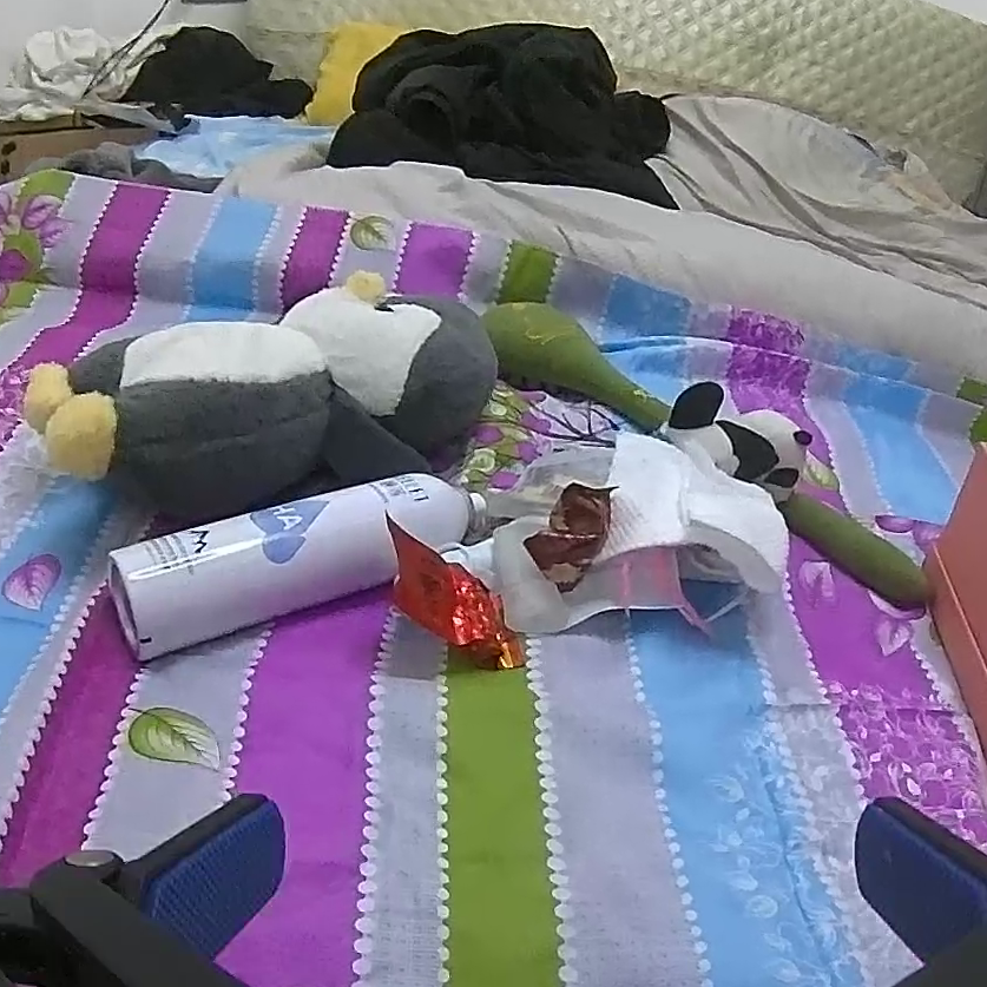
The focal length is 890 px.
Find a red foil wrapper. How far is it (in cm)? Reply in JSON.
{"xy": [452, 598], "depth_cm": 46.6}
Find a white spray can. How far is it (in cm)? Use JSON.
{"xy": [287, 568], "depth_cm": 44.8}
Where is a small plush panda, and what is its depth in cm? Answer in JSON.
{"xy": [752, 445], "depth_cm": 58.0}
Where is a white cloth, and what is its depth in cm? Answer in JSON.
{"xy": [693, 504], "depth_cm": 49.7}
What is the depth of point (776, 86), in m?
1.753
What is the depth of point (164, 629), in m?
0.409
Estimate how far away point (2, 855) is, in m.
0.301
